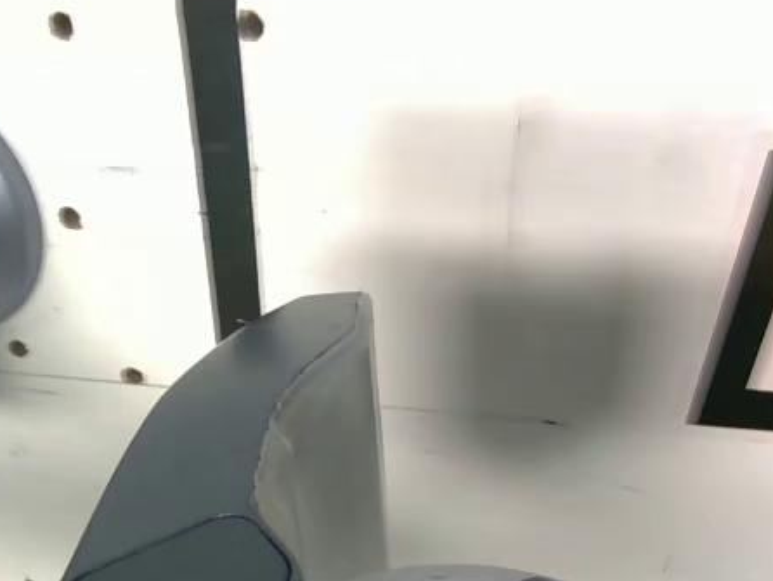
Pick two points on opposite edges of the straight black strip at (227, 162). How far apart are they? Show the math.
True size: about 1.9 cm
Opposite edges: (197, 165), (249, 161)
Size in pixels = sqrt((249 - 197)^2 + (165 - 161)^2) = 52 px
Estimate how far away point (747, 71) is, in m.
0.20
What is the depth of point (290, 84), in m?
0.22
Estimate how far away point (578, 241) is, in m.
0.24
